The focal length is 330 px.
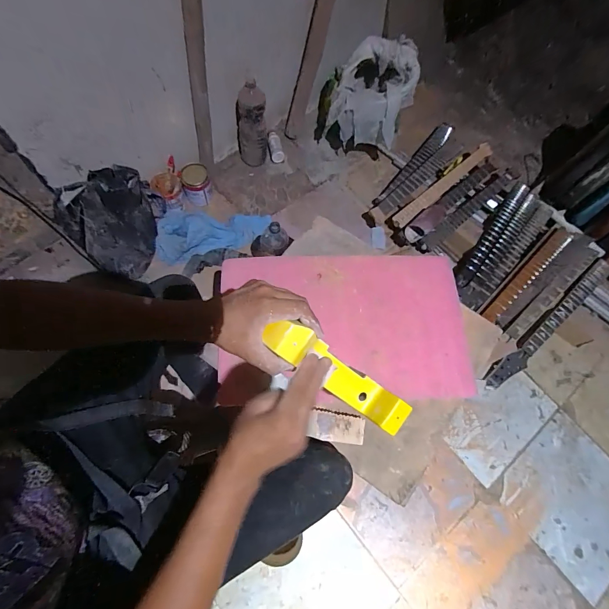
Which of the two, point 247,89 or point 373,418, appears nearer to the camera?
point 373,418

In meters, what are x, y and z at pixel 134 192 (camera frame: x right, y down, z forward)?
(-0.527, -0.340, 1.027)

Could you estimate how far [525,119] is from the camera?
1.590m

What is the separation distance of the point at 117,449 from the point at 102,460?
2.4 centimetres

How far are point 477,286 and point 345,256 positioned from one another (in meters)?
0.639

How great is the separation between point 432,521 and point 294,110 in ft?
5.197

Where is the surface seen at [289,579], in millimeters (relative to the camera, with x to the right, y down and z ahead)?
(-42, 764, 851)

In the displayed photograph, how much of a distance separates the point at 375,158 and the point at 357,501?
1.313 m

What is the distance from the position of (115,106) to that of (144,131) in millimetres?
98

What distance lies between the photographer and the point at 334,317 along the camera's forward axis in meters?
0.723

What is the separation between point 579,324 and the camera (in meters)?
1.211

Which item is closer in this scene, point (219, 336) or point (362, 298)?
point (219, 336)

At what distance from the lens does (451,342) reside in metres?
0.709

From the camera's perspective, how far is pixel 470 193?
4.376 ft

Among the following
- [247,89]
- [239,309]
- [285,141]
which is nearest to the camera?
[239,309]

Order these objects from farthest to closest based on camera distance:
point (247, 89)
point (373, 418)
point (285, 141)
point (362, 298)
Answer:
1. point (285, 141)
2. point (247, 89)
3. point (362, 298)
4. point (373, 418)

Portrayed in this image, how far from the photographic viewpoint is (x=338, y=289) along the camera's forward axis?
756mm

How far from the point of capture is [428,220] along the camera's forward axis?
121.5 centimetres

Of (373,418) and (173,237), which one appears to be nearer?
(373,418)

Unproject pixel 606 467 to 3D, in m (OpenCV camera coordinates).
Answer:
(0.967, 0.526, 1.053)

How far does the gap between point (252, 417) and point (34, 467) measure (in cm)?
24.1

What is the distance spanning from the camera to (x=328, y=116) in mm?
1263

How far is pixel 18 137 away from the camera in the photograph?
86.0 cm
